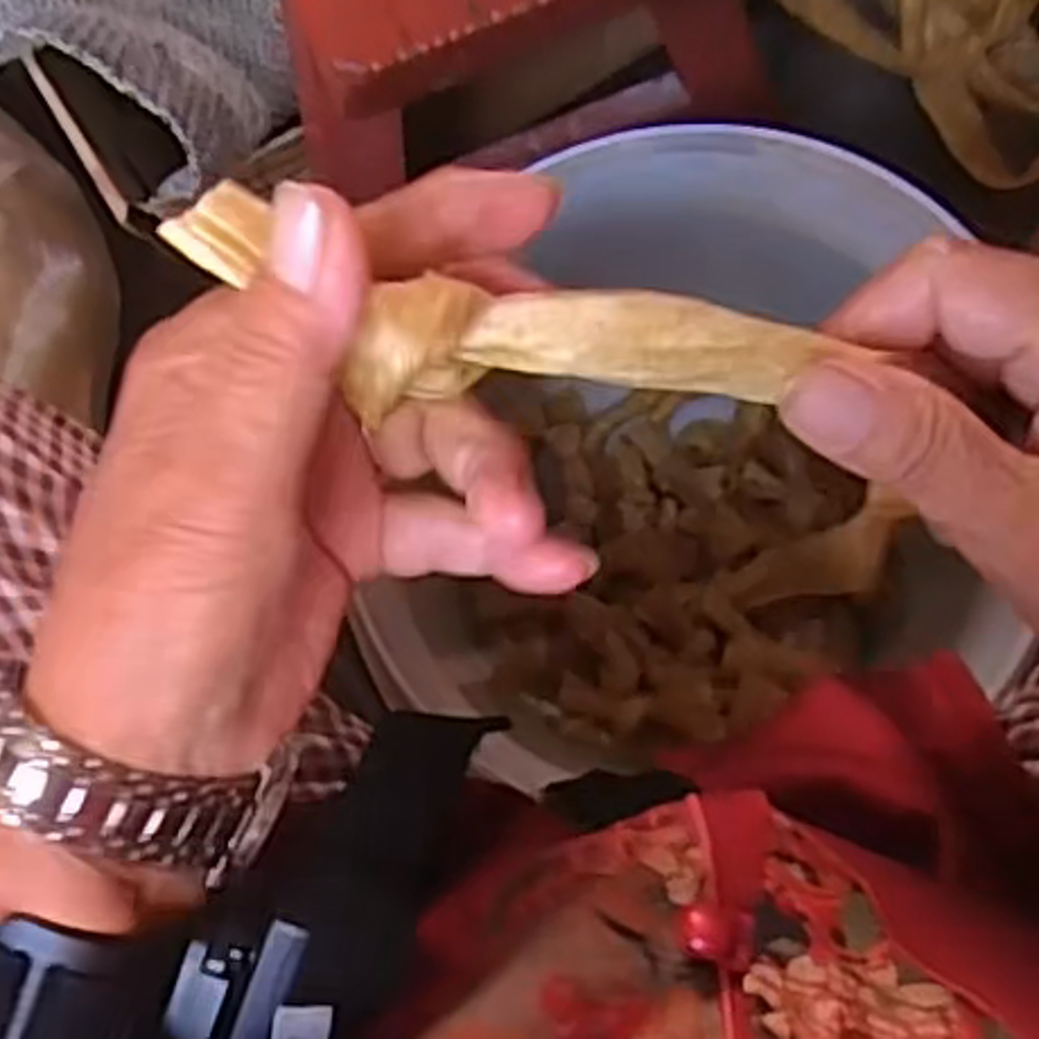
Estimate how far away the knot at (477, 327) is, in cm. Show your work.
Endpoints: (157, 226), (788, 391)
True size ≈ 12.5 cm
Size in pixels = √((788 − 157)² + (391 − 226)²) = 652 px
Focal length ≈ 1300 px
Distance = focal length × true size / size in pixels = 1300 × 12.5 / 652 = 24.9 cm
